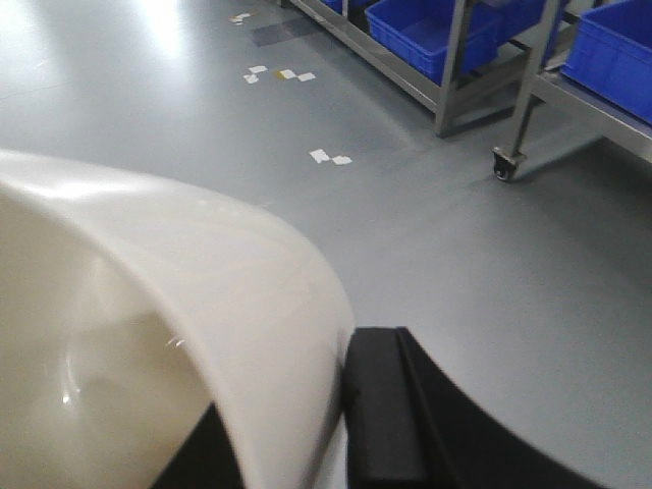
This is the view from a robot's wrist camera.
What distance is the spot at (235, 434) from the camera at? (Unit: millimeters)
83 mm
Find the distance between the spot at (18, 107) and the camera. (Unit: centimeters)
192.1 cm
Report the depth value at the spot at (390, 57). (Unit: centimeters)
183.0 cm
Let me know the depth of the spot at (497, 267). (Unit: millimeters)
1360 mm
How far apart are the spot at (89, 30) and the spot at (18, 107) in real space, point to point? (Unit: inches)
25.4 in
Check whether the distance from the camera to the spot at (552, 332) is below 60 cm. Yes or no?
No
